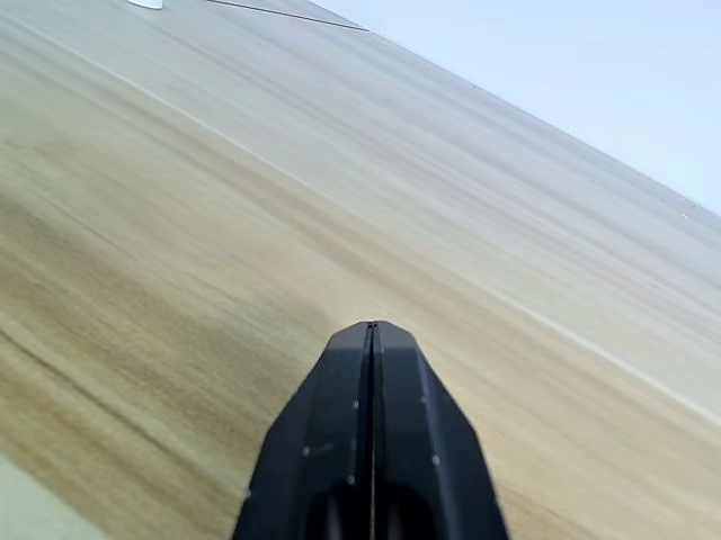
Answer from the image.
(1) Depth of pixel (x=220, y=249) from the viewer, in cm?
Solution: 14.1 cm
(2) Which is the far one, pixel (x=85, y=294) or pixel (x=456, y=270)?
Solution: pixel (x=456, y=270)
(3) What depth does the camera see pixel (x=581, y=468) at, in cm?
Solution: 12.4 cm
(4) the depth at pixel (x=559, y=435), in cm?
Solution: 13.1 cm
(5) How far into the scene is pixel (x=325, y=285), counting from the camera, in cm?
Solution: 14.6 cm
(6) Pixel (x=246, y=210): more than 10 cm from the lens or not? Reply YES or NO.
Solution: YES
